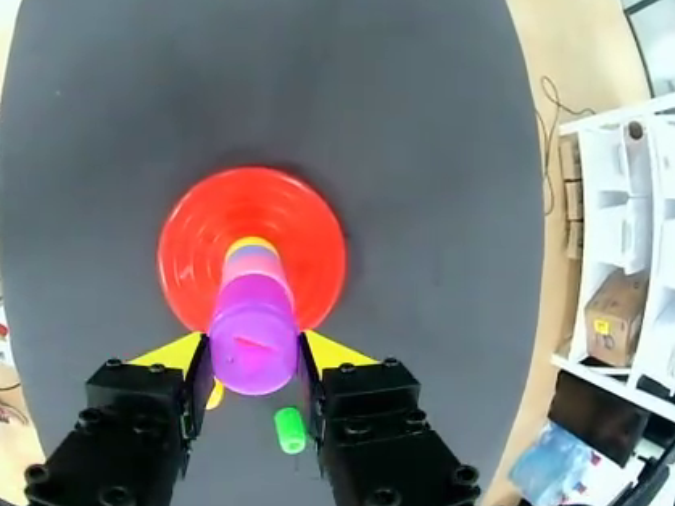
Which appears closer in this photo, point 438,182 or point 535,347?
point 438,182

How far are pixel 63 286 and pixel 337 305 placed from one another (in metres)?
0.285

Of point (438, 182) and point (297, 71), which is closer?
point (297, 71)

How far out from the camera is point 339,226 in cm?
30.8

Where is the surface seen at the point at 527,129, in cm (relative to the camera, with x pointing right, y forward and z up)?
(26.4, 38.5, 15.1)

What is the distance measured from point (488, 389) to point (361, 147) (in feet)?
1.199

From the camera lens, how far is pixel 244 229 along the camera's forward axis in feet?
0.930

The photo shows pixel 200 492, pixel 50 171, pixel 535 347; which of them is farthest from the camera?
pixel 535 347

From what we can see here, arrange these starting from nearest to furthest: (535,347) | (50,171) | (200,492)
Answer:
(50,171), (200,492), (535,347)

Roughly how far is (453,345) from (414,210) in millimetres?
172

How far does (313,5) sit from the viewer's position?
294 millimetres

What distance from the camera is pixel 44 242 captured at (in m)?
0.252

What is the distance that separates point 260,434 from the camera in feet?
1.118

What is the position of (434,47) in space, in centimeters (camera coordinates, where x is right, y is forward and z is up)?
(12.5, 33.6, 23.2)

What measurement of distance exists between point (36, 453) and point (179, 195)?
1614mm

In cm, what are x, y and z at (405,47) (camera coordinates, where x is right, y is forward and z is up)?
(8.6, 32.7, 22.3)

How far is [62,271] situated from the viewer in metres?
0.262

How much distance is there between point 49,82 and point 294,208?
0.301 metres

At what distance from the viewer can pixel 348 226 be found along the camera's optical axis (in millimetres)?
334

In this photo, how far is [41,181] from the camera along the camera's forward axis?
0.243 meters

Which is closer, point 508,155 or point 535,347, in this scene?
point 508,155

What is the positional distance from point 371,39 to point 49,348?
497 millimetres

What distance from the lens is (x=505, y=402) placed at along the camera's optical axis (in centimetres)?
43.6
